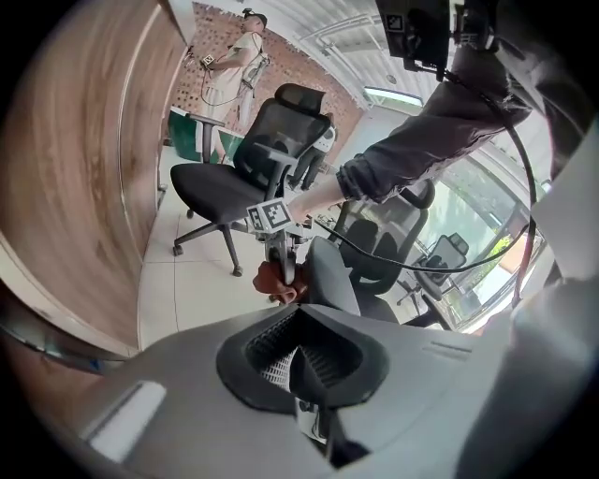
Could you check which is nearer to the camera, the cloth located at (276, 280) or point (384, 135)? It's the cloth located at (276, 280).
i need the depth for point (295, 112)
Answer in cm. The depth is 68.8 cm.
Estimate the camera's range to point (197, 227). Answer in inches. Looks like 35.6 in.
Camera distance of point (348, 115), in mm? Roughly 2662 mm from the viewpoint.
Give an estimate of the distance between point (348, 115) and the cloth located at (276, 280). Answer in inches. Roughly 159.0 in.
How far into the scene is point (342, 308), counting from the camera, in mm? I'd estimate 174 mm.
